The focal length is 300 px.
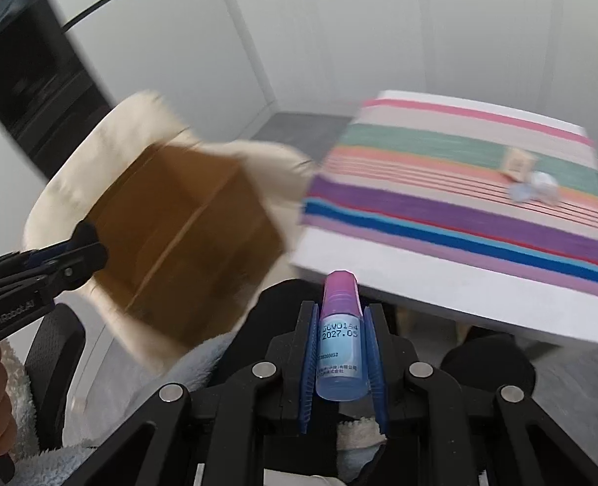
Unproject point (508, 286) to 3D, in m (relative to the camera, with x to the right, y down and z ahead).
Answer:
(0.309, 0.068, 0.372)

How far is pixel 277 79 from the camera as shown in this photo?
1.444 meters

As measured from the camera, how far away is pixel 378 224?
1.652 ft

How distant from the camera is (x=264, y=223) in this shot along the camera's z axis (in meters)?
0.527

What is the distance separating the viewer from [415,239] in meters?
0.467

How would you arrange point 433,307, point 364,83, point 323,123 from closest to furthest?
point 433,307 → point 364,83 → point 323,123

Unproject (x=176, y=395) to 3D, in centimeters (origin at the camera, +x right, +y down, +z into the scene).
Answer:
(-3.3, 3.9, 6.8)

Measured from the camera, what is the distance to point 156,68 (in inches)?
38.59

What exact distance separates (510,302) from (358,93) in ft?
3.955

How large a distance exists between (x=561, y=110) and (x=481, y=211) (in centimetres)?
85.0

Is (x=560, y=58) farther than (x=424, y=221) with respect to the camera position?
Yes

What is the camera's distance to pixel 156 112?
2.169 ft

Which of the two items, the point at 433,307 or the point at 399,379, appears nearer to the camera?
the point at 399,379

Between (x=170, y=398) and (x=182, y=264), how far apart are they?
35.2cm

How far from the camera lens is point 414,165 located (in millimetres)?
548

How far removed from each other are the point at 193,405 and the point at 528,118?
2.627 ft

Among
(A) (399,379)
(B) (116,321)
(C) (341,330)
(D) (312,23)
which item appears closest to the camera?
(A) (399,379)

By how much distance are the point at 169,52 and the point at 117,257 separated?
909mm

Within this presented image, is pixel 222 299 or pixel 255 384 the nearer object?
pixel 255 384

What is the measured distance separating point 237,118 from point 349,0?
0.810 metres

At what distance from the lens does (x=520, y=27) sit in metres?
0.605

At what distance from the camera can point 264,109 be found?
158.8 centimetres

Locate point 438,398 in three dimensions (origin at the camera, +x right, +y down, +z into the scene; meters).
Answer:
(0.033, 0.039, 0.062)
